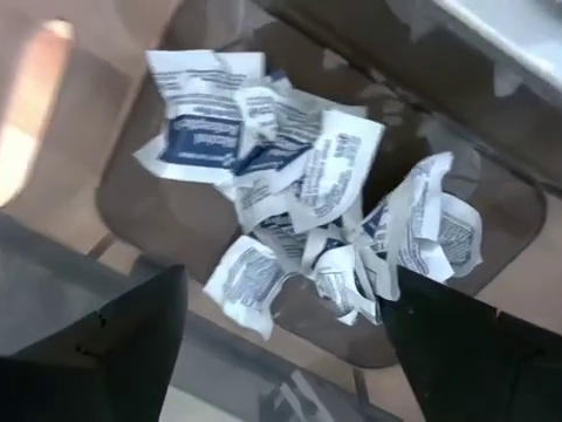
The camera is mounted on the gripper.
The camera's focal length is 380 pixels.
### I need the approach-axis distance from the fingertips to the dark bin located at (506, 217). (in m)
about 0.053 m

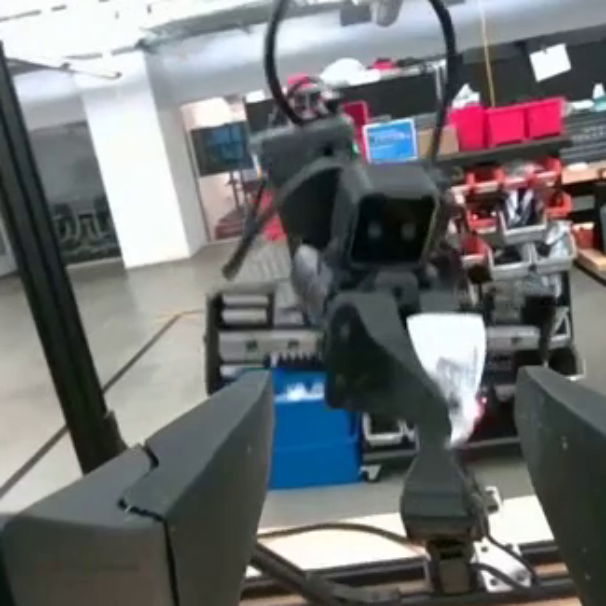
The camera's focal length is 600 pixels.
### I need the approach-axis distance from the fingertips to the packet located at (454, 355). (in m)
about 0.121 m

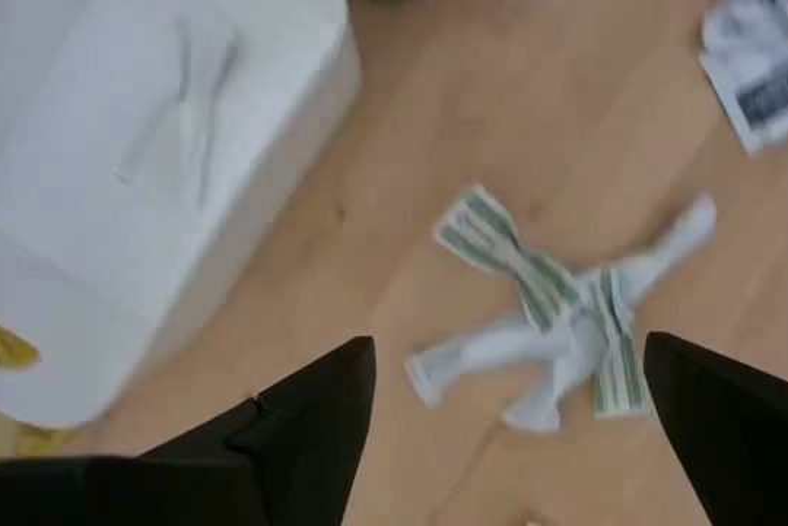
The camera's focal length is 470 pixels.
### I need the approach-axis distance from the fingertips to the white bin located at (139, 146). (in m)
about 0.135 m

